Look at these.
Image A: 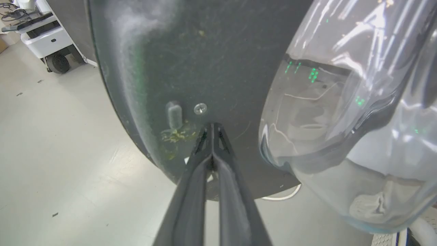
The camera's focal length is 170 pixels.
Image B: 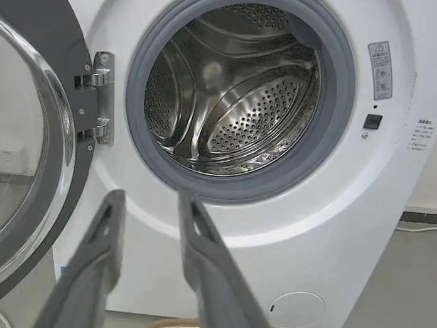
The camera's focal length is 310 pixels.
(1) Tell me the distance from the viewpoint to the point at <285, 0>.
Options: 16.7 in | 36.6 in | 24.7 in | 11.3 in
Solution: 16.7 in
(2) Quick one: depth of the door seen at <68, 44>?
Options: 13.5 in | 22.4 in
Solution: 13.5 in
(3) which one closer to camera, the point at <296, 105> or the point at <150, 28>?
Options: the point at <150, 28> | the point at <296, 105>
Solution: the point at <150, 28>
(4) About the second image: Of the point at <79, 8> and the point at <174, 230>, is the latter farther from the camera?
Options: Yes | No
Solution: Yes
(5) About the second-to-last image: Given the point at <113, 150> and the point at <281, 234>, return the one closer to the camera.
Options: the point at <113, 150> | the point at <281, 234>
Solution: the point at <281, 234>
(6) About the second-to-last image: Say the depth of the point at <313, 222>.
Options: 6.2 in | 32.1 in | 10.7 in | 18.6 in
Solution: 18.6 in
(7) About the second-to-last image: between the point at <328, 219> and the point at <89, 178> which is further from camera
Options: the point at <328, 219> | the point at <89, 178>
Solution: the point at <89, 178>
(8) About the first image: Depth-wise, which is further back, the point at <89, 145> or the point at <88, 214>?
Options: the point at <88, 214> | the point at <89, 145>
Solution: the point at <89, 145>
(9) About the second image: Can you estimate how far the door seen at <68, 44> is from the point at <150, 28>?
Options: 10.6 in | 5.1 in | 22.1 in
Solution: 5.1 in
